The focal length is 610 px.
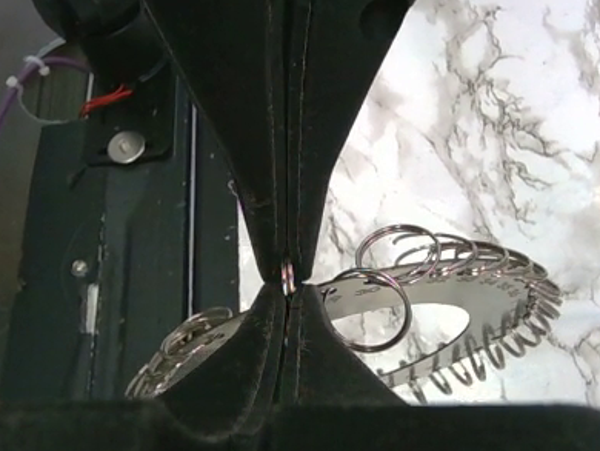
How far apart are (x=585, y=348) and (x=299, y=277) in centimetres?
27.5

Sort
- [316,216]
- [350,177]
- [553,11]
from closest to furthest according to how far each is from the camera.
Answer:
[316,216] → [350,177] → [553,11]

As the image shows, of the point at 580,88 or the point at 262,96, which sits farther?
the point at 580,88

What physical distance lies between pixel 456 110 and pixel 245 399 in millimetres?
403

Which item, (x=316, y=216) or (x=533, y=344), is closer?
(x=316, y=216)

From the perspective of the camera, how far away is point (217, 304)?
408 mm

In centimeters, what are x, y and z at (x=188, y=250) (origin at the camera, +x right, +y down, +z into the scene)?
(-7.9, 1.7, 43.0)

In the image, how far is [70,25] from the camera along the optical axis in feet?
1.376

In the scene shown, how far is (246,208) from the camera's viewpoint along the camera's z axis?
0.418ft

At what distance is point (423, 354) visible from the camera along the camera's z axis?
14.52 inches

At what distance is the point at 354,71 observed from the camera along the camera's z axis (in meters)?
0.101

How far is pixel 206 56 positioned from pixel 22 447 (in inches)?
2.70

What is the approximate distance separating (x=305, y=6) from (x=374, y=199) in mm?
341

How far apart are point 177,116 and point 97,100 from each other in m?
0.071

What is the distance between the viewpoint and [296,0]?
87 mm

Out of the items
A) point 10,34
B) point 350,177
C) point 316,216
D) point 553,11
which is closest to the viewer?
point 316,216

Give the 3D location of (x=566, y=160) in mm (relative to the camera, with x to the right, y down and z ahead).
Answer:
(186, -45, 414)

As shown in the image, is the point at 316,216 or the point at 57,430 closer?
the point at 57,430

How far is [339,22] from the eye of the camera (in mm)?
90

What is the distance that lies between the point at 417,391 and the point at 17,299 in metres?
0.283

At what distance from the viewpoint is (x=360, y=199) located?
426mm

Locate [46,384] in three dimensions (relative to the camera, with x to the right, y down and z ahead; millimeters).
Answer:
(-165, 104, 399)

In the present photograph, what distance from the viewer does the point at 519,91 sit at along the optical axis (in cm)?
44.7
